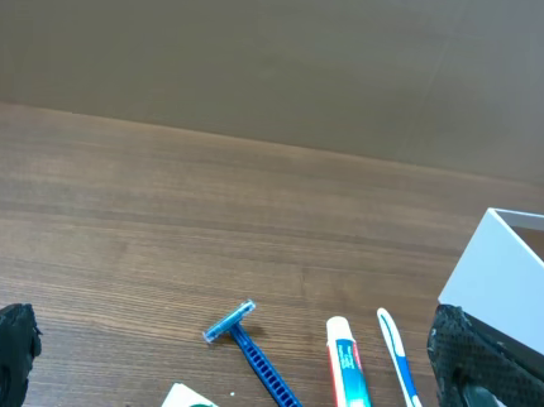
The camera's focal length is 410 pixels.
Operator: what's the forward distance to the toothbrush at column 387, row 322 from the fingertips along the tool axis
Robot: 171 millimeters
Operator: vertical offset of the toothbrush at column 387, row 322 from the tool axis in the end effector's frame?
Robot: down: 173 millimeters
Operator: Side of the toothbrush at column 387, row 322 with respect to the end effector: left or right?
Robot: right
